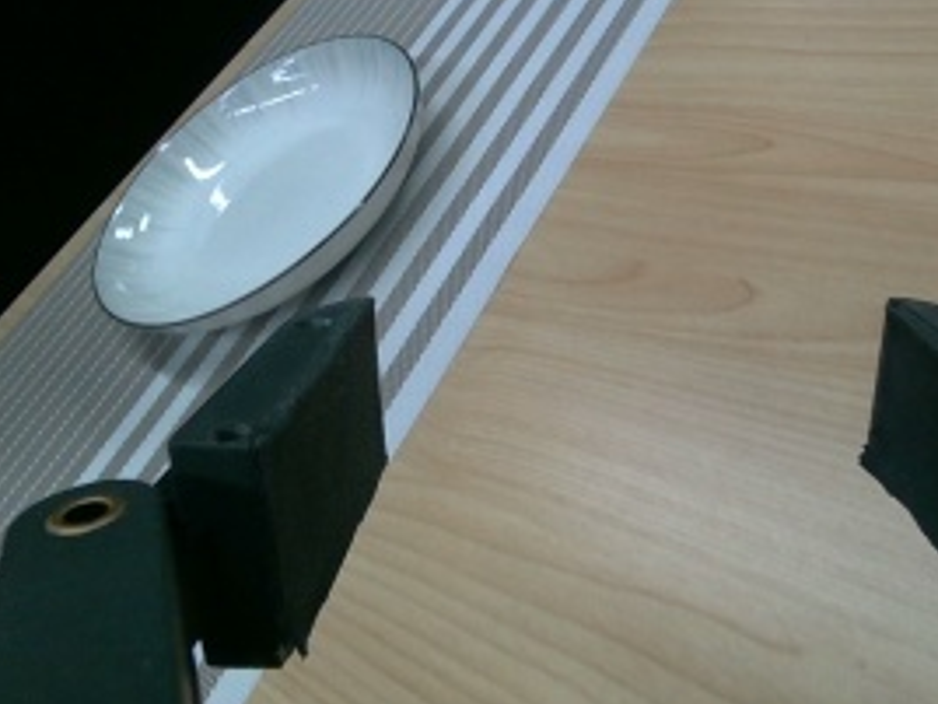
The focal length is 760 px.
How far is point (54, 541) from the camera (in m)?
0.06
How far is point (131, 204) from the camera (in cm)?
38.4
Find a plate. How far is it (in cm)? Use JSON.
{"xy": [260, 190], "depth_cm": 39.6}
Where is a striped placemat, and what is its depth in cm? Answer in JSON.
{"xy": [523, 5], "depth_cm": 40.0}
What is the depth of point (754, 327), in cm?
23.3
